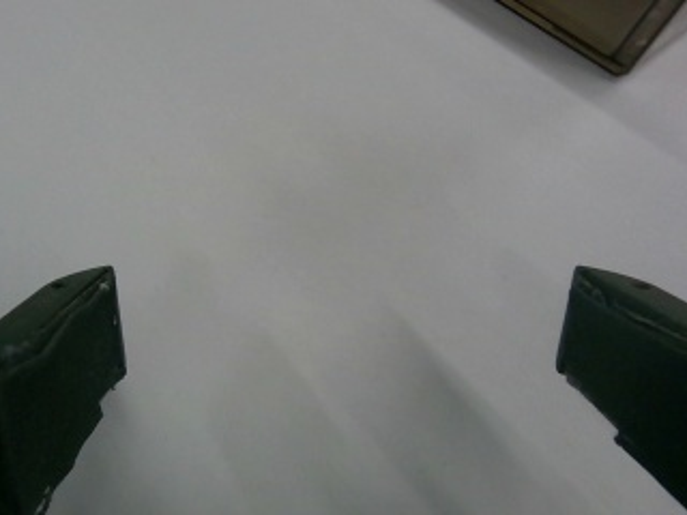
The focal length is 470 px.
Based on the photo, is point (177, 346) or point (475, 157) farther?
point (475, 157)

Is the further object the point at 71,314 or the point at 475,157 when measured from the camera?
the point at 475,157

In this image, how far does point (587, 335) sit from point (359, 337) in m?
0.06

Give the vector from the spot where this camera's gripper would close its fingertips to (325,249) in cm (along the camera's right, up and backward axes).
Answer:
(-0.4, 0.9, -3.0)

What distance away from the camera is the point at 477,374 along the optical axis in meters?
0.13

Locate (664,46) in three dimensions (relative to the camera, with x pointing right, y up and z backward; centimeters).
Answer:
(13.9, 9.2, -21.5)

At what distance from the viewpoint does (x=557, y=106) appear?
188 mm

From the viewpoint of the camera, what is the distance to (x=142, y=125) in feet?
0.52

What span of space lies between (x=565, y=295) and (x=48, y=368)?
0.449 feet

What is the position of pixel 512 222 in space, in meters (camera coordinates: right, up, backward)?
(0.054, 0.012, -0.157)

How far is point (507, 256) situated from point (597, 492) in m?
0.07

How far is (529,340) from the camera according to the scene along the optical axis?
0.450 feet

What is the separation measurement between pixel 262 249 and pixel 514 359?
0.08m

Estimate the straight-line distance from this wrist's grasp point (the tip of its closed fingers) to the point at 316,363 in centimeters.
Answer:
2.6

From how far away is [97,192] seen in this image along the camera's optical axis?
0.14 metres

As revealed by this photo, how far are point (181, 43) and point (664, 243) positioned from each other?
0.19 m

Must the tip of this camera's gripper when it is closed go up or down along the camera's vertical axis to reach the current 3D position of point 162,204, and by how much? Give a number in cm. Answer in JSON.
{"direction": "up", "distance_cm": 2.3}

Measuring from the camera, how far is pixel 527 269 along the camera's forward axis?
0.489 ft

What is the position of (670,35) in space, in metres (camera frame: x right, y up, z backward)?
(0.144, 0.098, -0.219)

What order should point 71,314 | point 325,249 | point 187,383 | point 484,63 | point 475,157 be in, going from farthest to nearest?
point 484,63, point 475,157, point 325,249, point 187,383, point 71,314

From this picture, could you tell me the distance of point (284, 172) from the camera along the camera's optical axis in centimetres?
15.5

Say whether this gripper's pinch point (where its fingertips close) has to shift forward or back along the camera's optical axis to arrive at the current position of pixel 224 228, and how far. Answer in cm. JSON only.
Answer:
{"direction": "forward", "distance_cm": 2.9}

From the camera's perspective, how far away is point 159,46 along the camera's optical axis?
0.18 metres

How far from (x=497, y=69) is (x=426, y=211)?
8.2 cm

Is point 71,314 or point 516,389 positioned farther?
point 516,389

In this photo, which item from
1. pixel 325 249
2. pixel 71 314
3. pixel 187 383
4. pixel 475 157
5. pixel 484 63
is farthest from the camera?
pixel 484 63

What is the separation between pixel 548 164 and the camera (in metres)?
0.17
